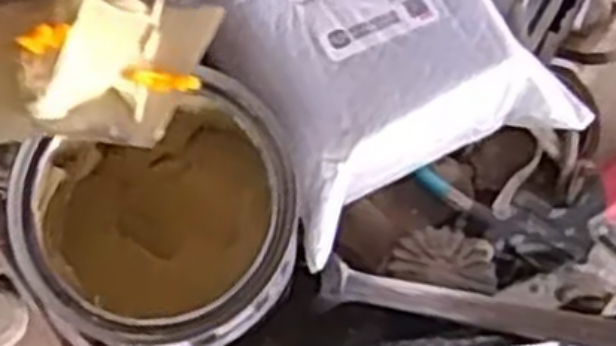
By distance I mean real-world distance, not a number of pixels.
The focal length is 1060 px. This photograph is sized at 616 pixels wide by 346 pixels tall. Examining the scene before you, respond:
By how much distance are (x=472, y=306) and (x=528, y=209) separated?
4.04 inches

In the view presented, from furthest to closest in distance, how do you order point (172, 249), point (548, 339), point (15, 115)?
point (172, 249)
point (548, 339)
point (15, 115)

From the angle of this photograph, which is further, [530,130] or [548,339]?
[530,130]

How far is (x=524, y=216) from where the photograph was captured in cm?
68.9

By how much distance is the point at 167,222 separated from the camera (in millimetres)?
678

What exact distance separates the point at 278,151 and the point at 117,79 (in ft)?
0.457

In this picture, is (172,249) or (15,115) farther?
(172,249)

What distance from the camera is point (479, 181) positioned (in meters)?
0.734

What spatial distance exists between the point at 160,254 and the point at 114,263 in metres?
0.030

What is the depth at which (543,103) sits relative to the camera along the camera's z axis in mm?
665

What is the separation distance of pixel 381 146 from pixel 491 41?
9.2 centimetres

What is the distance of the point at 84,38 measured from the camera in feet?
1.487

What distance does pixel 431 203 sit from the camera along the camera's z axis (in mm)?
712

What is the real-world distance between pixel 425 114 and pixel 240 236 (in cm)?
14.9

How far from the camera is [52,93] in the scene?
44.5 centimetres

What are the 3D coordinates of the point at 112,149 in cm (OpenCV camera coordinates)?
(-12.3, -1.5, 66.7)

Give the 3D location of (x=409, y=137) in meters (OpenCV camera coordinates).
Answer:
(0.060, -0.021, 0.632)

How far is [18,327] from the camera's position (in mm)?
1360

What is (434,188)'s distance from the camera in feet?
2.302

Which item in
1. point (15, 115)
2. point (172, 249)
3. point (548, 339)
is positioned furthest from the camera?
point (172, 249)

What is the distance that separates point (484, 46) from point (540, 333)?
0.548 feet

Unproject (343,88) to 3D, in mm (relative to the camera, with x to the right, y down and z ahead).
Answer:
(21, -49, 610)
